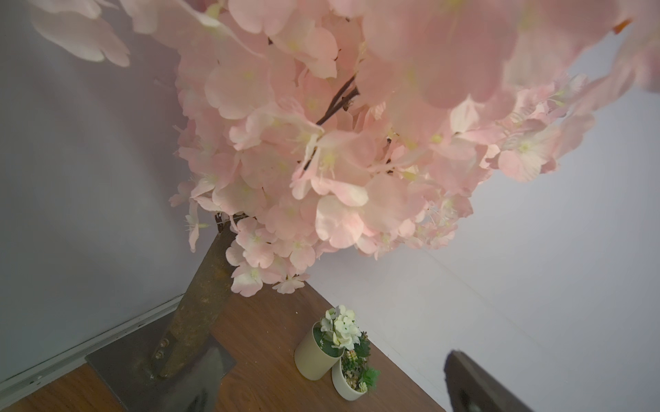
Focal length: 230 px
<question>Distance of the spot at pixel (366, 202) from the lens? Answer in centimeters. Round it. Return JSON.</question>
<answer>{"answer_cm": 10}</answer>
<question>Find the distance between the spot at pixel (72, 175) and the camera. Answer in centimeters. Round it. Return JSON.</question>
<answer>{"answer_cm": 21}</answer>
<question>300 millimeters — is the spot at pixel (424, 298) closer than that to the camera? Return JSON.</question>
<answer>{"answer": false}</answer>
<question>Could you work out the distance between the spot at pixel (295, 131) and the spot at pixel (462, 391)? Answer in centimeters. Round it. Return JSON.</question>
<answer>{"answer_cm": 10}</answer>
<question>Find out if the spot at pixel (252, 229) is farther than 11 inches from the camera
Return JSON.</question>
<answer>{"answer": false}</answer>
